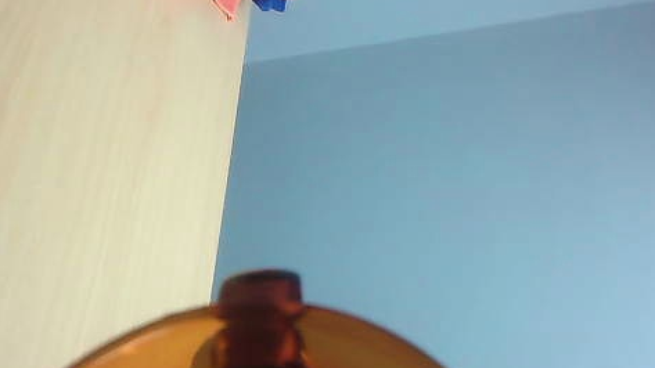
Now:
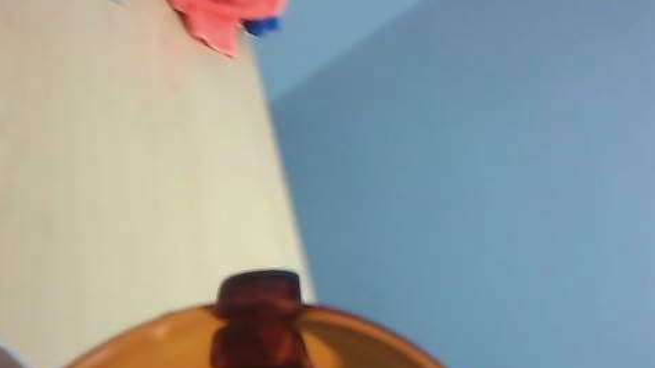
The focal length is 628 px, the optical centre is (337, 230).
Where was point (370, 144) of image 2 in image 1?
[308, 149]
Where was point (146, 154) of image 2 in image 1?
[118, 79]
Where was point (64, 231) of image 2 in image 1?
[13, 125]
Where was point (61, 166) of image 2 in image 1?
[35, 58]
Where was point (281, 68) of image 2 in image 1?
[254, 41]
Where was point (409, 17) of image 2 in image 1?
[390, 49]
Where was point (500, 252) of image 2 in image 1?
[386, 297]
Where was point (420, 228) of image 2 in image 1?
[323, 246]
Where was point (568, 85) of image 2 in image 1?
[502, 174]
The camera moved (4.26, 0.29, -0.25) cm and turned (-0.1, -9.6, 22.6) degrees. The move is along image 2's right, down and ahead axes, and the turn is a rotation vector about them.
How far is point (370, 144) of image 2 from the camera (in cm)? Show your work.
Same point in image 1: (308, 149)
Lens distortion: small
Without the rotation = (308, 149) rotated by (0.1, 9.6, -22.6) degrees = (382, 145)
Shift in x = 382 - 370 = 12 px
Pixels from centre = 382 - 337 = 45 px
Depth = (focal length * move right - pixels from centre * move ahead) / shift = (628 * 4.26 - 45 * (-0.25)) / 12 = (2675.28 - (-11.25)) / 12 = 2686.53 / 12 = 223.9 cm
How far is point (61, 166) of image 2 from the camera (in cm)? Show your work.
Same point in image 1: (35, 58)
Lens distortion: small
Without the rotation = (35, 58) rotated by (0.1, 9.6, -22.6) degrees = (115, 170)
Shift in x = 115 - 61 = 54 px
Pixels from centre = 115 - 337 = -222 px
Depth = (focal length * move right - pixels from centre * move ahead) / shift = (628 * 4.26 - (-222) * (-0.25)) / 54 = (2675.28 - 55.5) / 54 = 2619.78 / 54 = 48.5 cm
